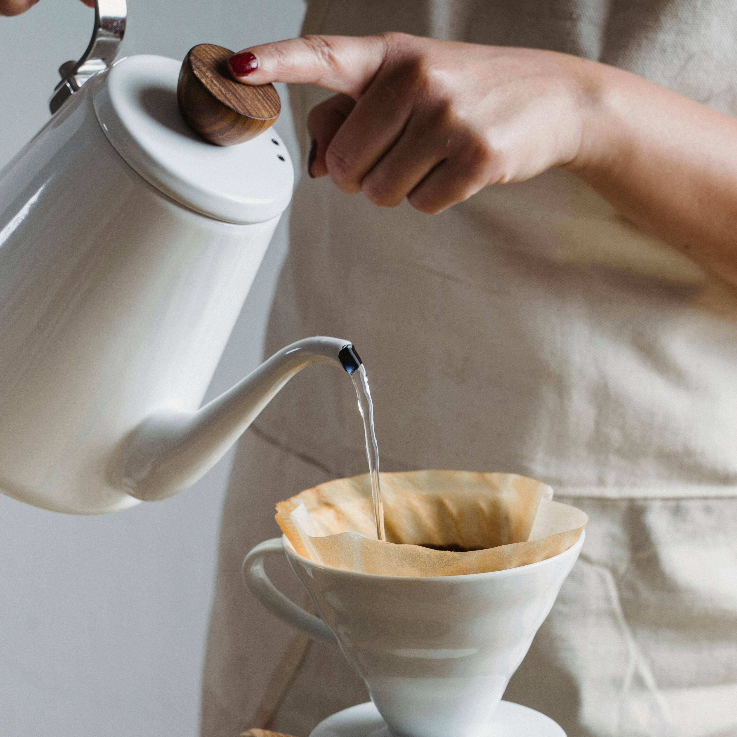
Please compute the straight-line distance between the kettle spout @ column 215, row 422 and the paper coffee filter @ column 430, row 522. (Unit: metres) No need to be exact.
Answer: 0.12
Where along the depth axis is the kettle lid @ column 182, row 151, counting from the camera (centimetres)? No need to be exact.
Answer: 65
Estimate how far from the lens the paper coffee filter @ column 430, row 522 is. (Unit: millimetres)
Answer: 742
